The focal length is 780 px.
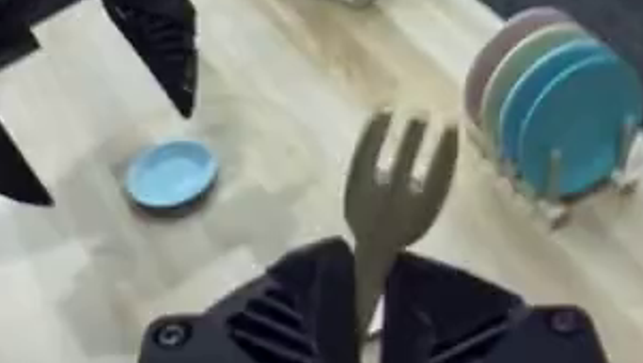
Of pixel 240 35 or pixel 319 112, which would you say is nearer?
pixel 319 112

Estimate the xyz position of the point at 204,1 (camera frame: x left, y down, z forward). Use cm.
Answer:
(13.0, -20.2, 88.2)

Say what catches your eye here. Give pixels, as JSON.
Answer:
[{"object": "fork", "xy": [387, 223]}]

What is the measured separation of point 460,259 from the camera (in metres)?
0.601

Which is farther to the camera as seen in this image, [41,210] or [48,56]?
[48,56]

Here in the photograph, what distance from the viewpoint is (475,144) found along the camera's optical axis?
677mm

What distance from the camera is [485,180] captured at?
2.126ft

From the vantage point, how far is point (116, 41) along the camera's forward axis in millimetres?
854

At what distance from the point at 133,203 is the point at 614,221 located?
40.4cm

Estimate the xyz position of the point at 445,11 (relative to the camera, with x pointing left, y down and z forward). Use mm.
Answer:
(-128, -175, 803)

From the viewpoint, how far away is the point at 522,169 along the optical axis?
0.581m

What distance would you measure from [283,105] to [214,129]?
0.068 meters

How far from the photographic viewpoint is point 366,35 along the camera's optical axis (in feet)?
2.620

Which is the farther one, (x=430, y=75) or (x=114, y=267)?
(x=430, y=75)

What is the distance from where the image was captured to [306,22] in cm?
82.7

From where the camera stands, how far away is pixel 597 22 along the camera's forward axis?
6.589 feet

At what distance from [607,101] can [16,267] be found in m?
0.492

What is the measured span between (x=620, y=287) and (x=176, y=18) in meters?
0.365
